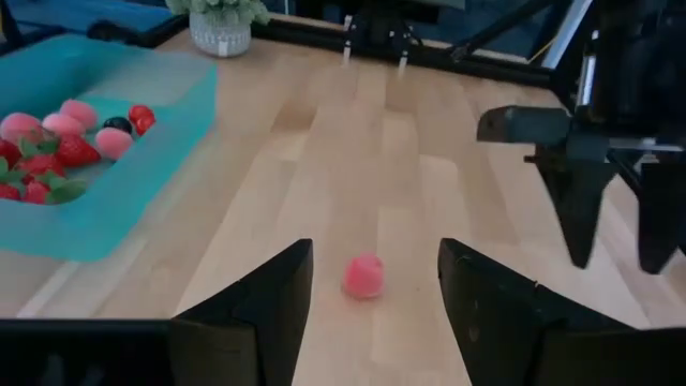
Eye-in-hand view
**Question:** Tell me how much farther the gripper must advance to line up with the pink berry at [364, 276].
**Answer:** 12.8 centimetres.

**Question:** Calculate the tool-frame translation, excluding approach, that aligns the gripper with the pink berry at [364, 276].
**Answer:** Right 0.4 centimetres / down 8.9 centimetres.

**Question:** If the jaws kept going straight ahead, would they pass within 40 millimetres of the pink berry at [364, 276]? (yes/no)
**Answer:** No.

